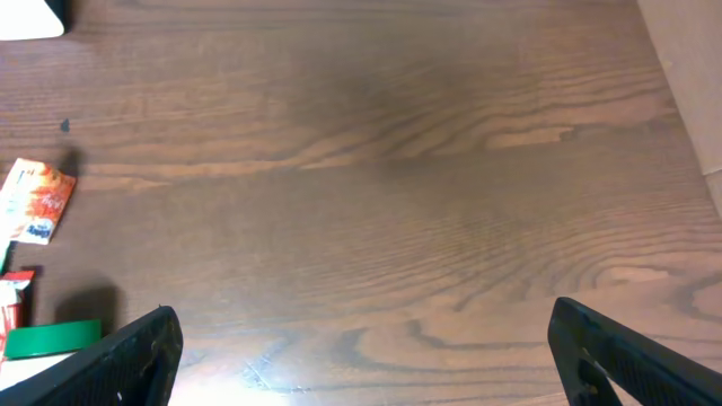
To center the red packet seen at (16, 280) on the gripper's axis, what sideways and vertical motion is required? Left: 33.3 cm, down: 14.5 cm
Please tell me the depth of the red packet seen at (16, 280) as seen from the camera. 35.2 cm
